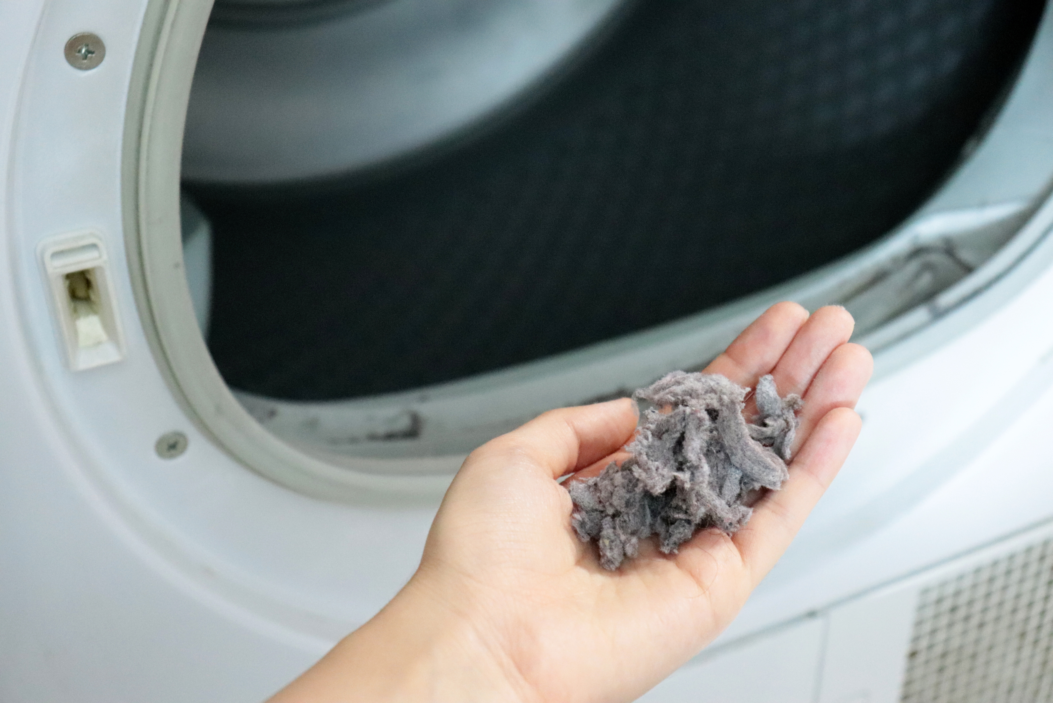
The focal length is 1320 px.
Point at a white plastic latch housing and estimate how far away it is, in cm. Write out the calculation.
Location: (83, 299)
Edges: (68, 235), (98, 365)
Size in the image = sqrt((98 - 68)^2 + (365 - 235)^2) = 133 px
Real size: about 6.3 cm
Distance from the camera = focal length * real size / size in the image = 1320 * 6.3 / 133 = 62.5 cm
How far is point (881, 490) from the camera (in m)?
0.81
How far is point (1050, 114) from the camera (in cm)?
89.6
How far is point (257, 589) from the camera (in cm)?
70.7
